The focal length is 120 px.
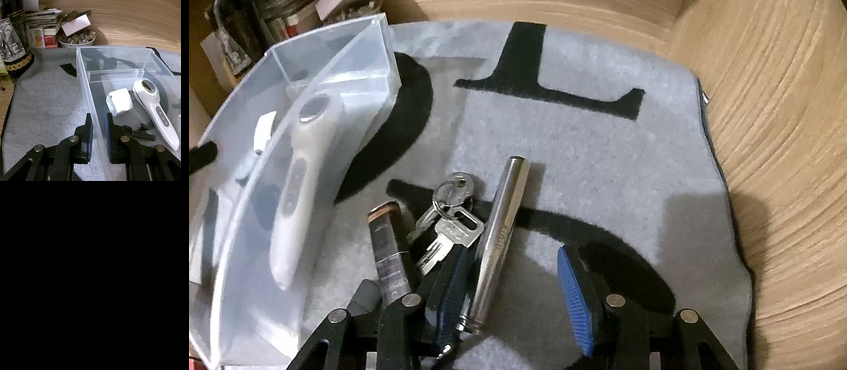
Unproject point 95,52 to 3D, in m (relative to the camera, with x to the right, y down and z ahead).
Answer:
(0.008, -0.068, 0.199)

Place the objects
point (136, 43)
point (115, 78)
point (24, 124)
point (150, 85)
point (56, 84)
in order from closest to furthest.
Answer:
point (24, 124) → point (150, 85) → point (56, 84) → point (115, 78) → point (136, 43)

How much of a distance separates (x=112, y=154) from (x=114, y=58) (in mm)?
185

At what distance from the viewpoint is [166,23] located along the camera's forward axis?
1.053 feet

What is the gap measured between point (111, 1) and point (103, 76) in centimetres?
24.6

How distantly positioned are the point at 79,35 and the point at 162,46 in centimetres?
36.3

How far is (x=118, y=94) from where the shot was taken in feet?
0.563

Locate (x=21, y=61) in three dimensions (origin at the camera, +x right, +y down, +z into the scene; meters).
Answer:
(-0.138, -0.057, 0.196)

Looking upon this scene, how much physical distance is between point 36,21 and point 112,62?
7.55 inches

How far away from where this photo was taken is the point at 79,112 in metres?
0.193

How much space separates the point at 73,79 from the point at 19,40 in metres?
0.138

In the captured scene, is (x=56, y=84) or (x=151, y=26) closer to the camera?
(x=56, y=84)

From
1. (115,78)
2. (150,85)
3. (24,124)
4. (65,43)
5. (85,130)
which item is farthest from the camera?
(65,43)

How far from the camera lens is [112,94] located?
0.173 m

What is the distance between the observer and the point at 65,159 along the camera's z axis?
0.194 ft

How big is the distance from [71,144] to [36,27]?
252mm

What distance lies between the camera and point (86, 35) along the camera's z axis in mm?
288

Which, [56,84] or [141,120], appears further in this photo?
[56,84]

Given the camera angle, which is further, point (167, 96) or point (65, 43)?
point (65, 43)

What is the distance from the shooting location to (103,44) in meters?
0.385

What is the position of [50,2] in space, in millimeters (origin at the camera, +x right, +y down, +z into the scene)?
(-128, -260, 255)

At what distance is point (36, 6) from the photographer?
7.12 inches

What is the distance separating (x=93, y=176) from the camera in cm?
12.5
